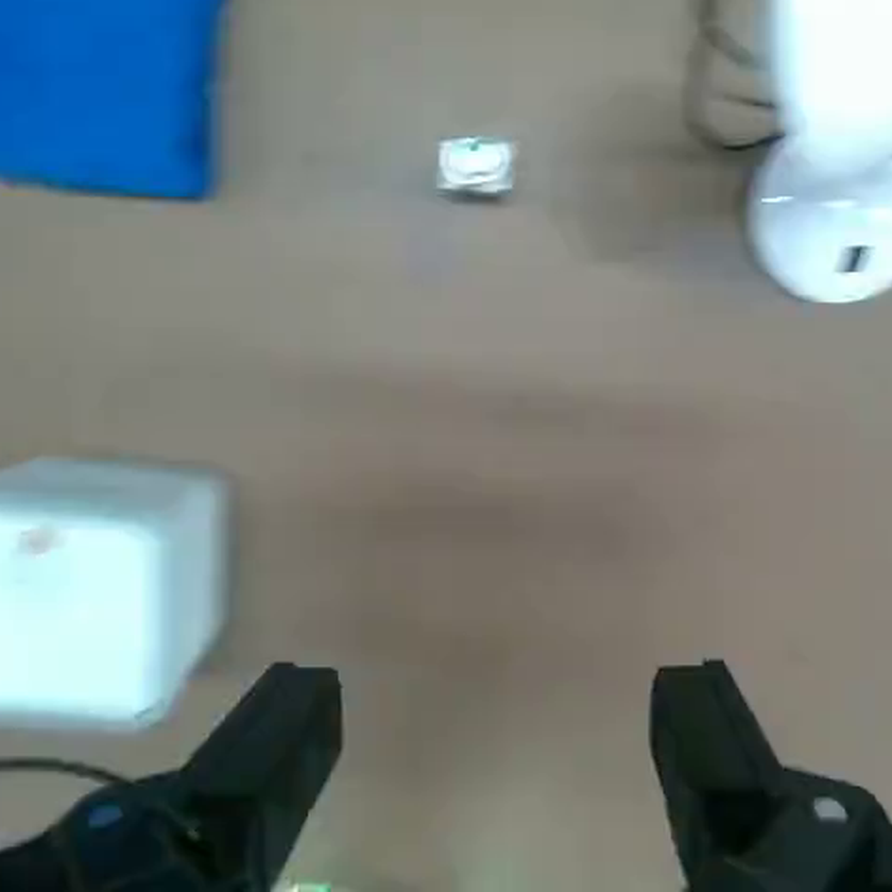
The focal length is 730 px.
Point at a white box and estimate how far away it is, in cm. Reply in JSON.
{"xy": [82, 607], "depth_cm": 45.0}
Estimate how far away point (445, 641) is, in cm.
60.7
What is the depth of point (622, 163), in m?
0.523
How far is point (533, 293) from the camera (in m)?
0.542
